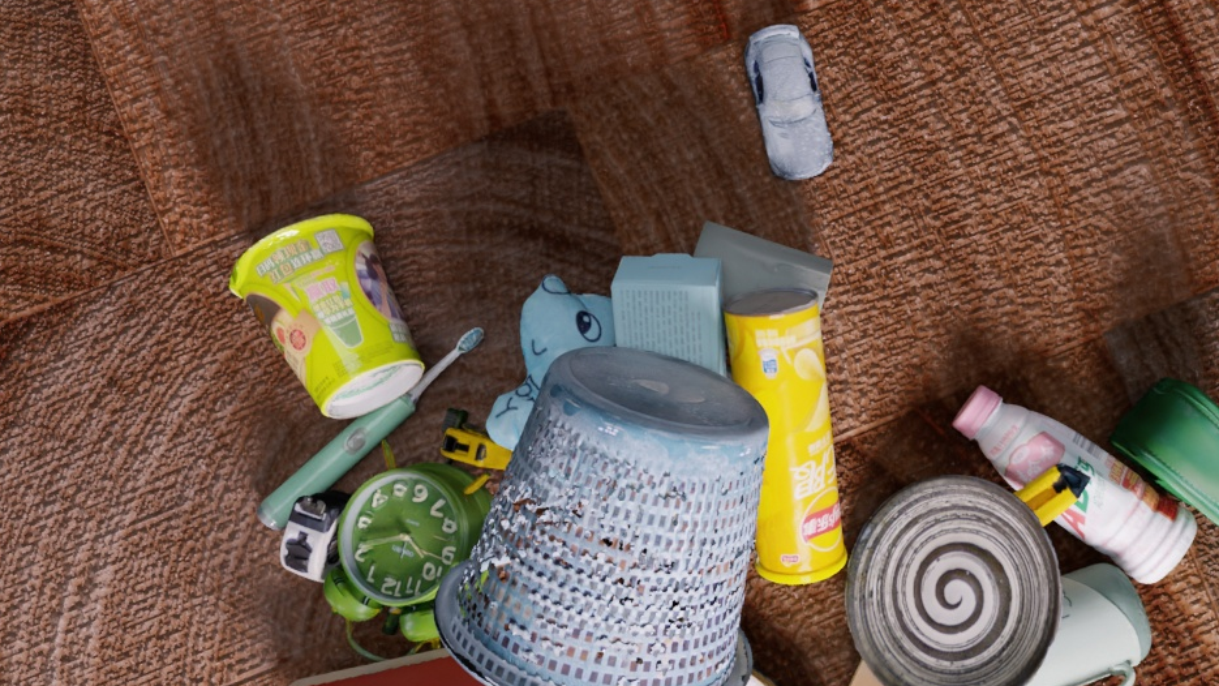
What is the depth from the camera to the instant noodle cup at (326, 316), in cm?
89.1
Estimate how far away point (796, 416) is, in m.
0.85
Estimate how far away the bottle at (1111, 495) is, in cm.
92.6
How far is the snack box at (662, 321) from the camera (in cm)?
88.8
